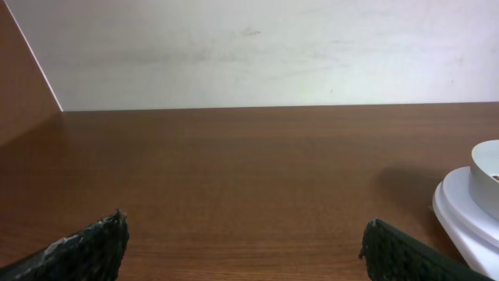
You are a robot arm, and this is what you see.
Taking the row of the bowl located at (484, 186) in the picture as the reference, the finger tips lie below it.
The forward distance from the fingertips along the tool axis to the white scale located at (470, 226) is 11.8 centimetres.
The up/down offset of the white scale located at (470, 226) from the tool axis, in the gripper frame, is 11.5 centimetres down.
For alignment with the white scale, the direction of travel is right.
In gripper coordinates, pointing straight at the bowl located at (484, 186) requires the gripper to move down.
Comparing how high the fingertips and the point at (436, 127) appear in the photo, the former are lower.
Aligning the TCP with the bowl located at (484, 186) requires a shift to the right.
